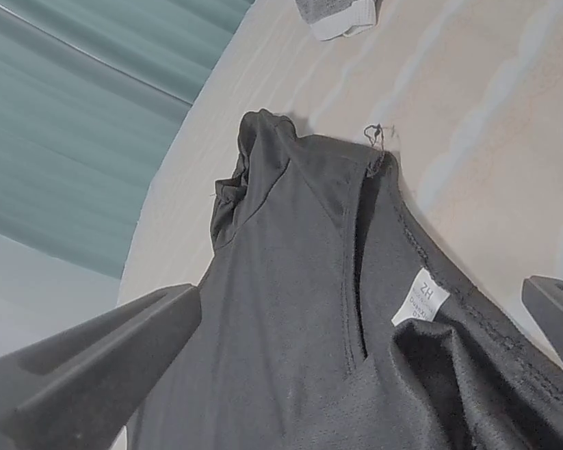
I want to know how far the spot at <178, 376> is from the camera. Answer in cm. Number only. -> 40.2
Check whether the distance from the camera to the spot at <263, 24> exceeds 30 cm. Yes or no? -> Yes
Is the spot at <59, 210> farther from the camera than the spot at <511, 145>, or is it the other way around? -> spot at <59, 210>
Quick one: depth of the spot at <89, 112>? Answer in cm. Number only. -> 168.9
How far is the spot at <395, 223> from me, looking through this camera? Answer in cm. Number only. -> 17.5
How far away from the viewer does the spot at <416, 195> sit? Answer in cm. Number only. -> 17.1
What's the straight distance from the spot at <59, 210> over to the spot at <89, 112>? Answer in cm. Number only. -> 74.7
how far is the spot at <416, 195> from the spot at <511, 145> in real life
Answer in cm. Number only. -> 5.6
